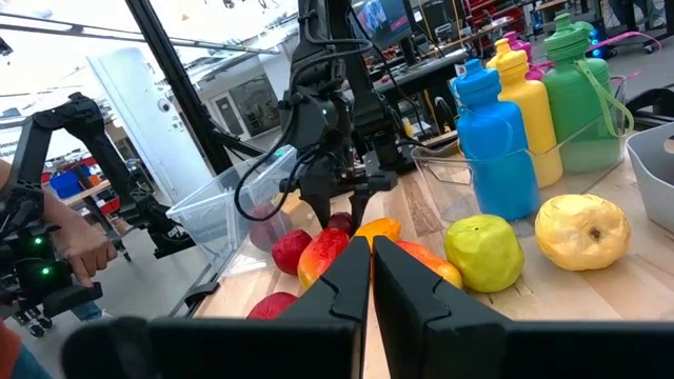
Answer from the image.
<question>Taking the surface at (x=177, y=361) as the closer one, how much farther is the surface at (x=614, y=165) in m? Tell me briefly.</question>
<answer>Something like 0.414m.</answer>
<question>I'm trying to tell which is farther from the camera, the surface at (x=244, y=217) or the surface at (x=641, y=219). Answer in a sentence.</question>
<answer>The surface at (x=244, y=217) is deeper.</answer>
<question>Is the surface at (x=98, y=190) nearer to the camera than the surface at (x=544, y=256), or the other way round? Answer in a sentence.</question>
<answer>The nearer one is the surface at (x=544, y=256).</answer>
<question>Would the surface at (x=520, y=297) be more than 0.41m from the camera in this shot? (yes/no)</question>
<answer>no</answer>
